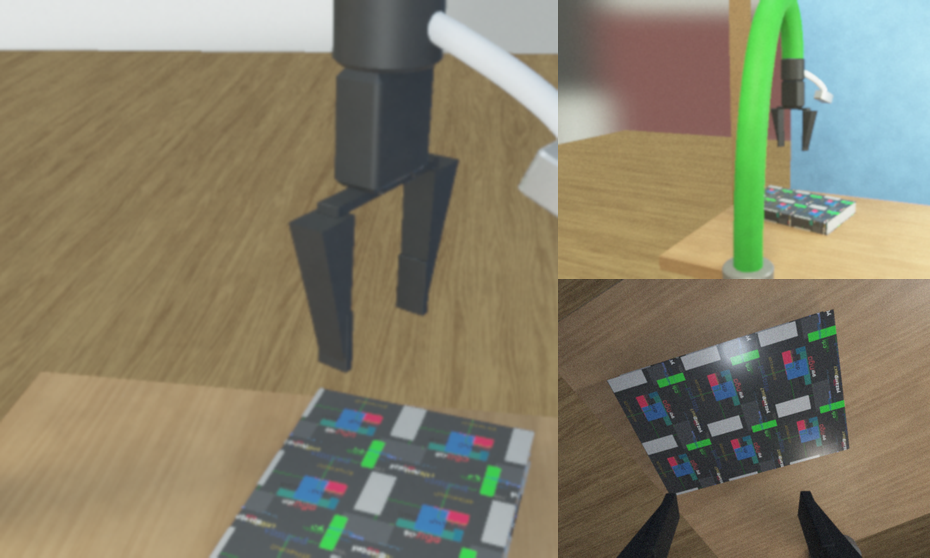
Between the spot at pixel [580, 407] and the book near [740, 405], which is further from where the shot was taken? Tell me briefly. The spot at pixel [580, 407], I'd say.
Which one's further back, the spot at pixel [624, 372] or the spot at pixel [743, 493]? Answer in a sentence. The more distant is the spot at pixel [743, 493].
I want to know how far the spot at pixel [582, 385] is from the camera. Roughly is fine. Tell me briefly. Around 263 mm.
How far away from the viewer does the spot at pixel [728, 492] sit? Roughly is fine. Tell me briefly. 336 mm.
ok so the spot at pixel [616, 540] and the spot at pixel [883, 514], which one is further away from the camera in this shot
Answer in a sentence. The spot at pixel [616, 540] is the farther one.
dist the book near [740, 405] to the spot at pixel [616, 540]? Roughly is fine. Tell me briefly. ~1490 mm
